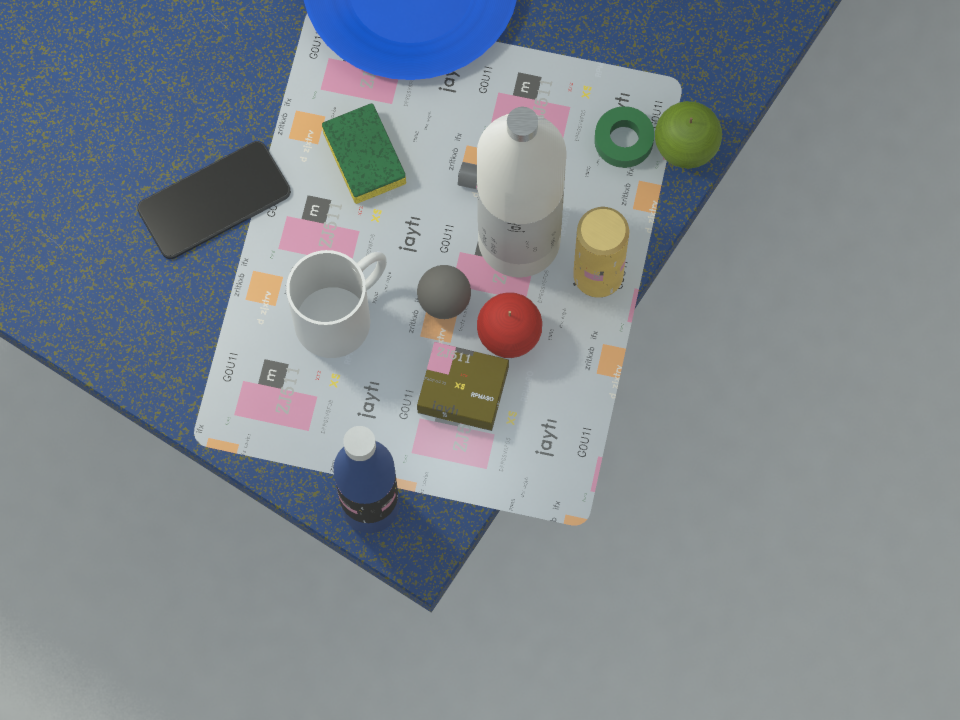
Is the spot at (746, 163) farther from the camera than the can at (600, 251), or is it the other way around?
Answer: the spot at (746, 163)
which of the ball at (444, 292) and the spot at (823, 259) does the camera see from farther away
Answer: the spot at (823, 259)
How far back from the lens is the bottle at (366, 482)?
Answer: 2.49 m
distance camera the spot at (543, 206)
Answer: 2.55 m
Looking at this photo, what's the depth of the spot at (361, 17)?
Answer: 2.82 m
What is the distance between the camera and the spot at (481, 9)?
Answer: 2.82 m
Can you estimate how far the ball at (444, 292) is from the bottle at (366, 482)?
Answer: 0.27 m
